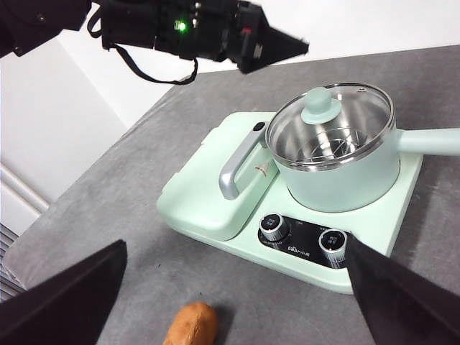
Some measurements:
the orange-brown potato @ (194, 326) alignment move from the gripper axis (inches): left: 2.0 / down: 9.6
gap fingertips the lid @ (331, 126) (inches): 12.7
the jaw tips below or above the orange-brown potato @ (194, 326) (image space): above
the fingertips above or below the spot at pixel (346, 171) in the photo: below
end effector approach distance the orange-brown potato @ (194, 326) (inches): 7.7
